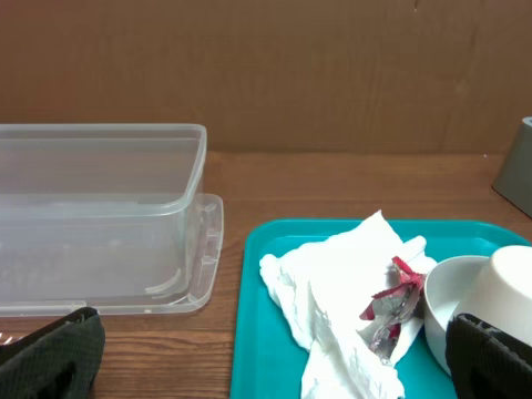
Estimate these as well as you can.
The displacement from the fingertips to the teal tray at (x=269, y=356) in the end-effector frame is 0.006 m left, 0.151 m down and 0.120 m forward.
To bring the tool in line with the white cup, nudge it right.
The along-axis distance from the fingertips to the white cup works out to 0.098 m.
